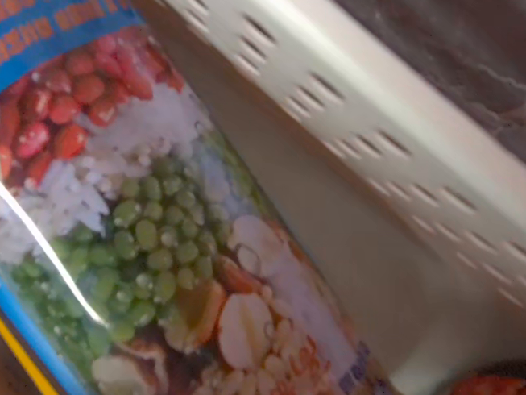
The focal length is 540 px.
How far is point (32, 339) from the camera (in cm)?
10.5
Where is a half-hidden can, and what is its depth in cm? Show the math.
Position in the image: (155, 297)
Opposite edges: (21, 360), (262, 193)
Size in the image = √((262 - 21)² + (360 - 193)²) = 293 px
True size ≈ 5.9 cm
Depth = focal length · true size / size in the image = 540 · 5.9 / 293 = 10.9 cm
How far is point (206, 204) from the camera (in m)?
0.108
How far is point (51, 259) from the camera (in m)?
0.099
